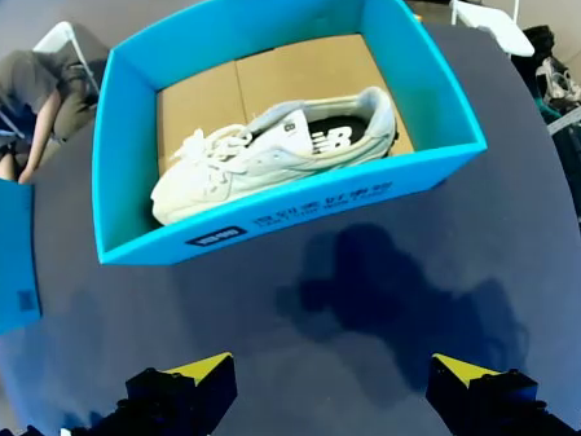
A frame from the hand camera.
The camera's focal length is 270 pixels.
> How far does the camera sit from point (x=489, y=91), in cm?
34.7 cm
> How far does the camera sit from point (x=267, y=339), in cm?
31.8 cm
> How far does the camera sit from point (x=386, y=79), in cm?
35.2 cm
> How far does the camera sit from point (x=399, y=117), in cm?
34.7 cm
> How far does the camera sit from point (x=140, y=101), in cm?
34.3 cm
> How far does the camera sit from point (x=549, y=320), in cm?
26.7 cm
